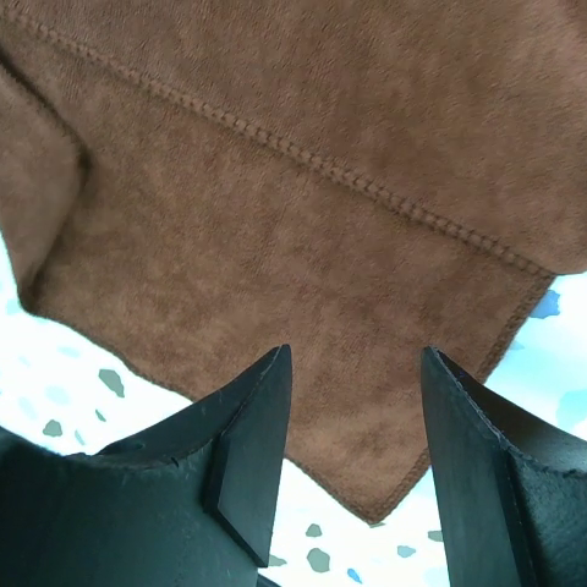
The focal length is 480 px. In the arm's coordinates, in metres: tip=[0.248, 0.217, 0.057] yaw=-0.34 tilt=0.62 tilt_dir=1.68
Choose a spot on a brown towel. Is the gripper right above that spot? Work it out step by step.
Brown towel: at (358, 182)
Spot straight below the gripper: (390, 310)
Gap right in the image ≈ -0.012 m
Gap up in the image ≈ 0.050 m
Image right, in the arm's axes = (cos(yaw), sin(yaw)) = (cos(-0.34), sin(-0.34)) = (0.943, -0.333)
Image up, in the arm's axes = (-sin(yaw), cos(yaw)) = (0.333, 0.943)
Move = gap right × image right + gap up × image up = -0.012 × (0.943, -0.333) + 0.050 × (0.333, 0.943) = (0.005, 0.051) m
New position = tip + move = (0.248, 0.217) + (0.005, 0.051) = (0.253, 0.268) m
Length of the move = √(0.005² + 0.051²) = 0.051 m
Lined up (within 0.02 m)? 0.051 ≥ 0.02, so no
